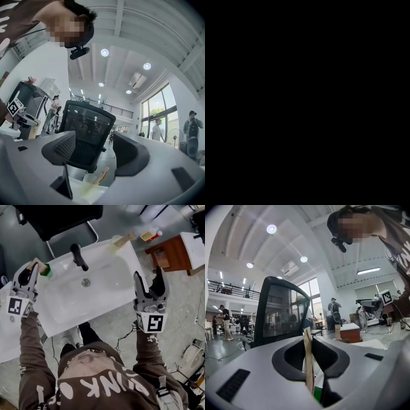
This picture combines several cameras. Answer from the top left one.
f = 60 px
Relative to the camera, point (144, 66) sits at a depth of 10.7 ft.
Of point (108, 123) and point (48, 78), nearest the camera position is point (108, 123).
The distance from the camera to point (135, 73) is 14.2 ft.
